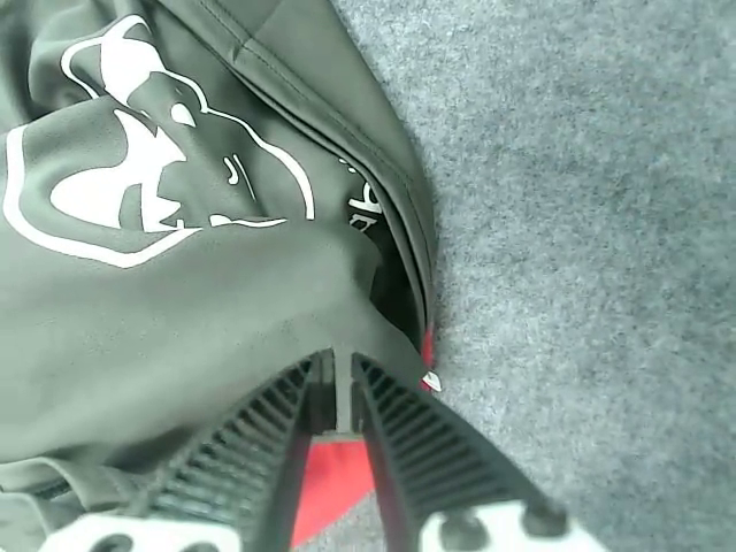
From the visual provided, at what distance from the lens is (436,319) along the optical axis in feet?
0.83

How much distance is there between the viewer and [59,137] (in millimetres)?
194

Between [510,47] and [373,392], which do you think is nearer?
[373,392]

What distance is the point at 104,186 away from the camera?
0.629 feet

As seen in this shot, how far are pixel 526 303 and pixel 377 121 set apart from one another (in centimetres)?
11.0

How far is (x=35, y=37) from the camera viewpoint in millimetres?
227

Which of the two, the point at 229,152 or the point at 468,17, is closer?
the point at 229,152

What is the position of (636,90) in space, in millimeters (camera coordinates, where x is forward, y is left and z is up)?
(233, -121, 83)

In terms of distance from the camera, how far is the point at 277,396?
0.11 metres

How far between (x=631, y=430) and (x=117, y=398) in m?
0.23

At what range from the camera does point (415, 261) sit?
0.723ft

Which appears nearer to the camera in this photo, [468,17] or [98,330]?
[98,330]

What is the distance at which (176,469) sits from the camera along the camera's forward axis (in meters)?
0.09

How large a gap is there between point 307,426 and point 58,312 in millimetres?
108

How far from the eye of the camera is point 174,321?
177 mm

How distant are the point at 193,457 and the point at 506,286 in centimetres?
18.6

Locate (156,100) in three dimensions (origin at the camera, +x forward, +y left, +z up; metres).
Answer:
(0.186, 0.075, 0.063)
